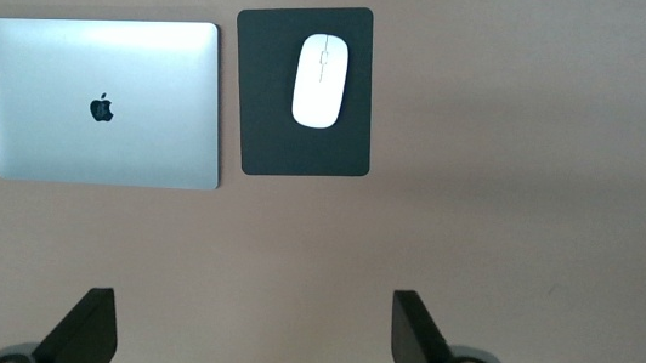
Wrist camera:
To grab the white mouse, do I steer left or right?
right

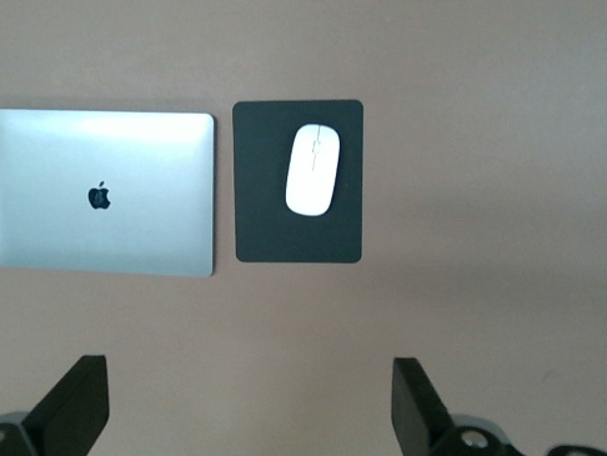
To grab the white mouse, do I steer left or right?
right

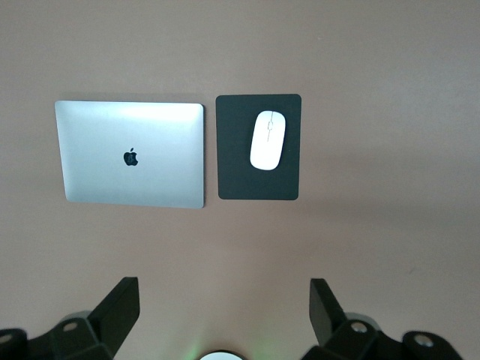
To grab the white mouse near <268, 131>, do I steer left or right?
right

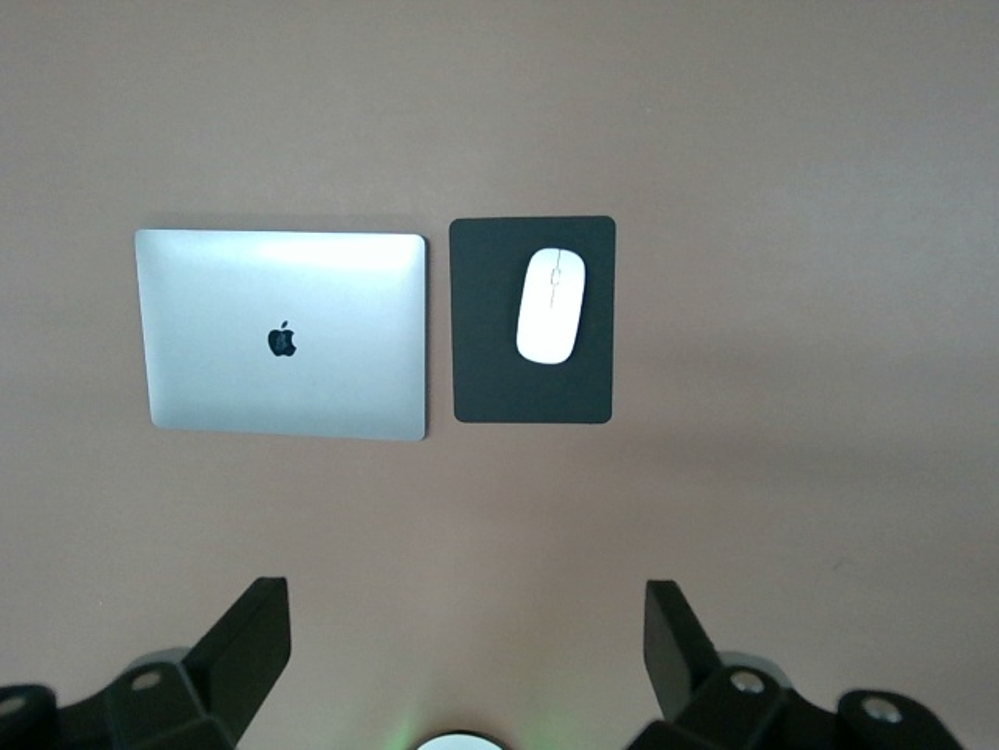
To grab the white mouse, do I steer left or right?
right

